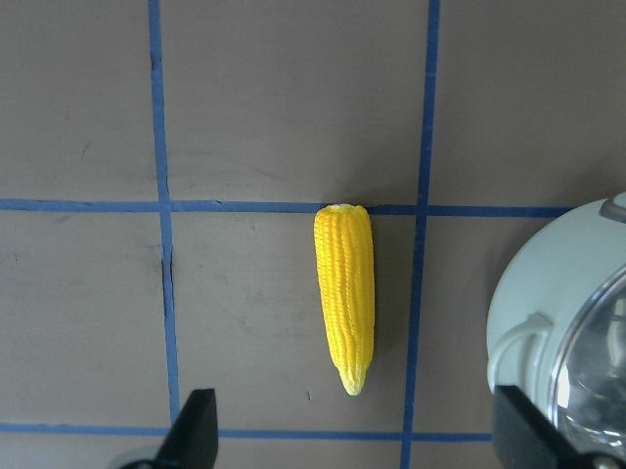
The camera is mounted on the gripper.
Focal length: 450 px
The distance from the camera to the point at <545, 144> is 41 cm.
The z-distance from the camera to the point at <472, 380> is 46 cm.
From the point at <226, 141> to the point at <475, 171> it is 23 cm.
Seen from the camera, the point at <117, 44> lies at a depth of 39 cm.
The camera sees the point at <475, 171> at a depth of 42 cm.
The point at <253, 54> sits 39 cm from the camera.
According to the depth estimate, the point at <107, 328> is 45 cm from the camera.
